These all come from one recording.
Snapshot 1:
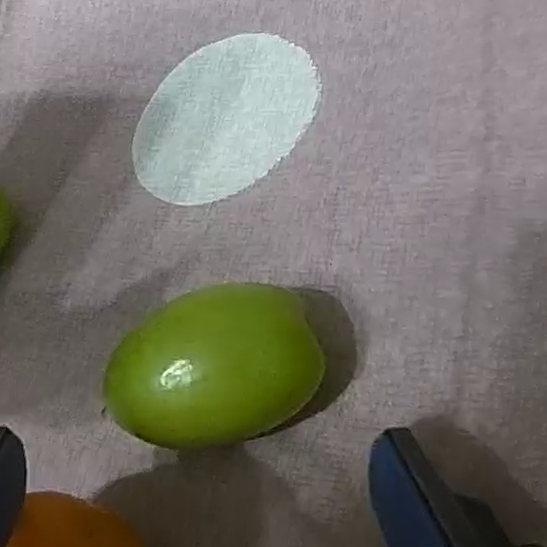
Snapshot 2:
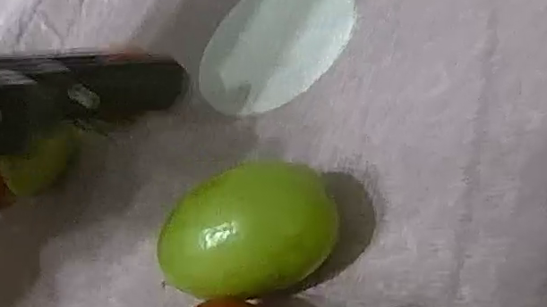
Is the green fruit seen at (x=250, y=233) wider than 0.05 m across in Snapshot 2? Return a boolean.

False

